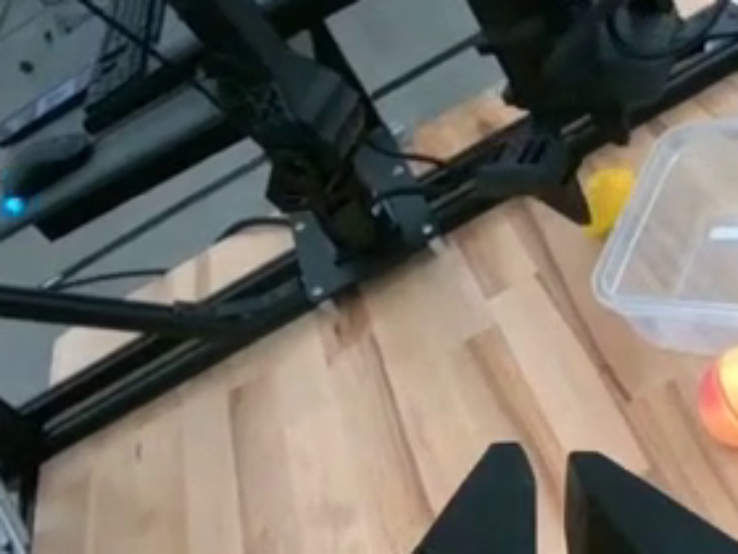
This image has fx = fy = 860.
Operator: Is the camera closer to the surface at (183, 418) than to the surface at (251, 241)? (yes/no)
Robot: Yes.
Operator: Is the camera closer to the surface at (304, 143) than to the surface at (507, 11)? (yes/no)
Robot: No.
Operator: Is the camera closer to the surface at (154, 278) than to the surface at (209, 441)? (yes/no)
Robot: No.
